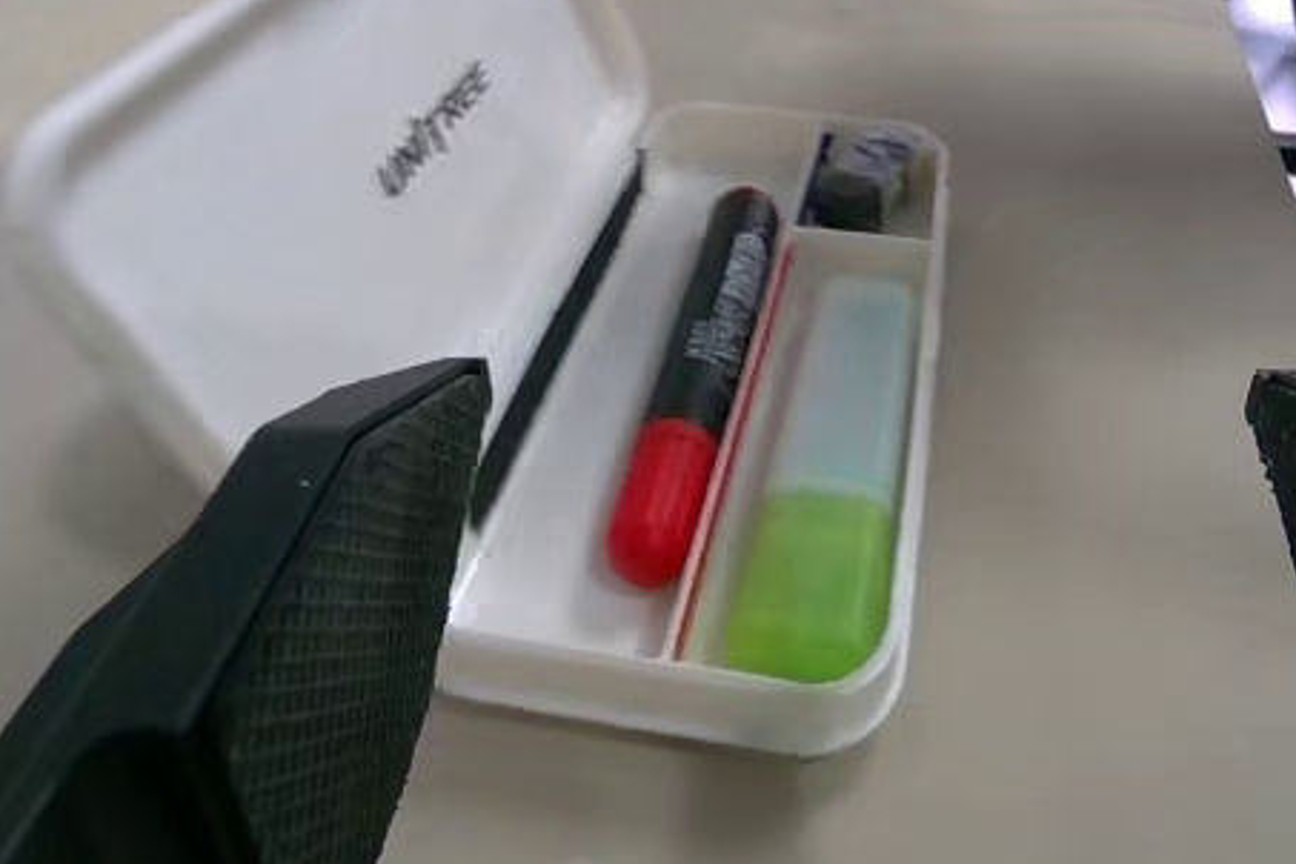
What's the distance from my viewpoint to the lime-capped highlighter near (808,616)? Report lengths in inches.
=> 7.0 inches
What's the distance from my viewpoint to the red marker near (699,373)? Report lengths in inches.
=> 8.7 inches
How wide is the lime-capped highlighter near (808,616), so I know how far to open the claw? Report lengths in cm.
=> 2.3 centimeters
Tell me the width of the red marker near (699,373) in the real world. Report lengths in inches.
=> 0.6 inches
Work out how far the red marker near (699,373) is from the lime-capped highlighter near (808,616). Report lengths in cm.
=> 6.1 centimeters
